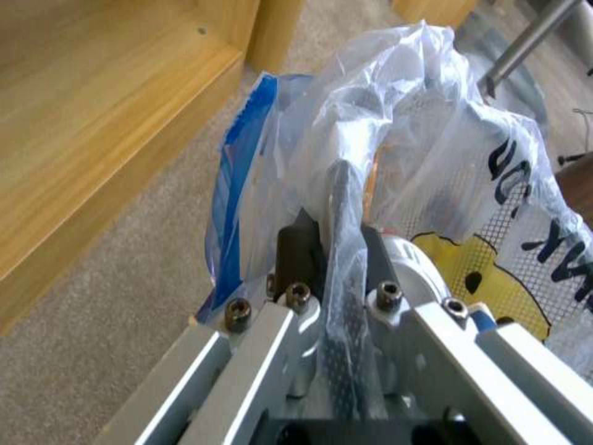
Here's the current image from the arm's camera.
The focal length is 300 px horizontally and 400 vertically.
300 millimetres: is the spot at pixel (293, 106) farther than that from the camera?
nope

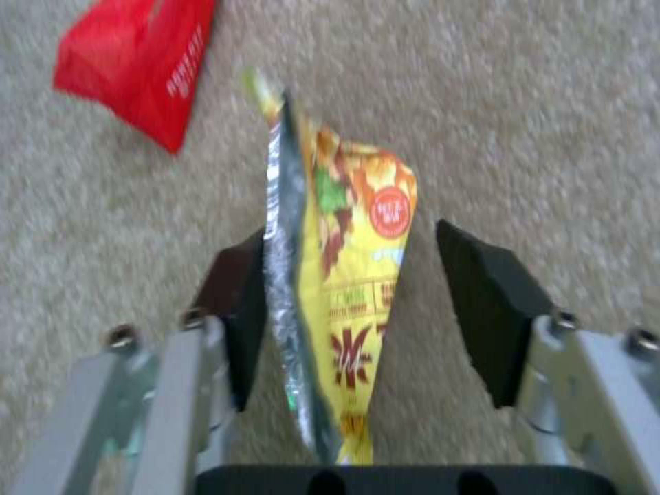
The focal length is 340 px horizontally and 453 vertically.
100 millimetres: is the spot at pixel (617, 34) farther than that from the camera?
yep

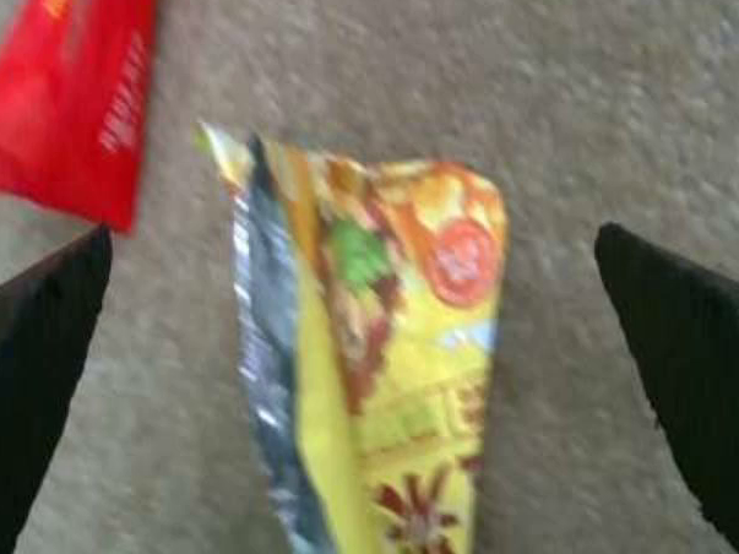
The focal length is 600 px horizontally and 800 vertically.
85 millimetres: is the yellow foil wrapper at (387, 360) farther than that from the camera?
yep

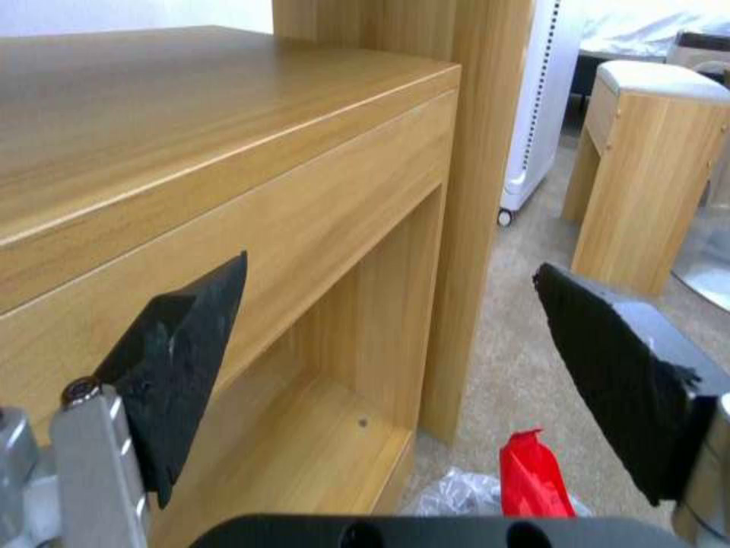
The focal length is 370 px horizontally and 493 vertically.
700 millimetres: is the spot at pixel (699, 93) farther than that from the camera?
yep

